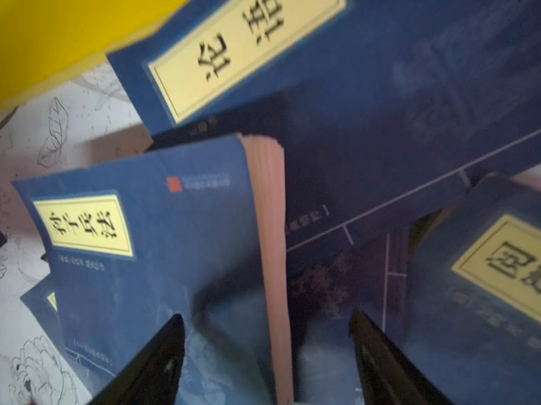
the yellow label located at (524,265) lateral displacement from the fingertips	Right by 10.2 cm
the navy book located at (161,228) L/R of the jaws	Left
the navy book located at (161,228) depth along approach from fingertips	2.1 cm
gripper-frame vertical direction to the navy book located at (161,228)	Up
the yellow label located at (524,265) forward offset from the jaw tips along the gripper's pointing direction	0.6 cm
